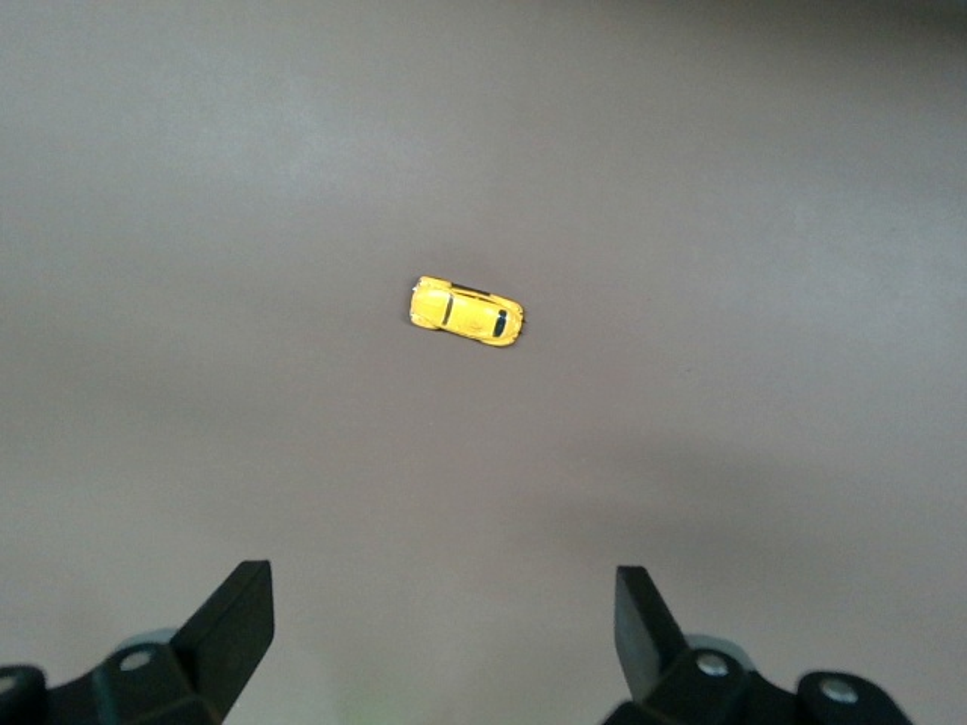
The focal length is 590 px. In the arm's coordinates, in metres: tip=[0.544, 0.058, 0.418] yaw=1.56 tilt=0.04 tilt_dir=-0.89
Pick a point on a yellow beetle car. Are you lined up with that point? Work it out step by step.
Yellow beetle car: pixel (488, 317)
Going straight down, the gripper lands at: (486, 364)
Gap right in the picture ≈ 0.003 m
Gap up in the picture ≈ 0.048 m
Picture right, in the arm's axes = (cos(yaw), sin(yaw)) = (cos(1.56), sin(1.56)) = (0.011, 1.000)
Picture up, in the arm's axes = (-sin(yaw), cos(yaw)) = (-1.000, 0.011)
Move = gap right · picture right + gap up · picture up = 0.003 · (0.011, 1.000) + 0.048 · (-1.000, 0.011) = (-0.048, 0.004) m
New position = tip + move = (0.544, 0.058) + (-0.048, 0.004) = (0.496, 0.062) m
Distance to move = √((-0.048)² + 0.004²) = 0.048 m
Lined up (within 0.02 m)? 0.048 ≥ 0.02, so no
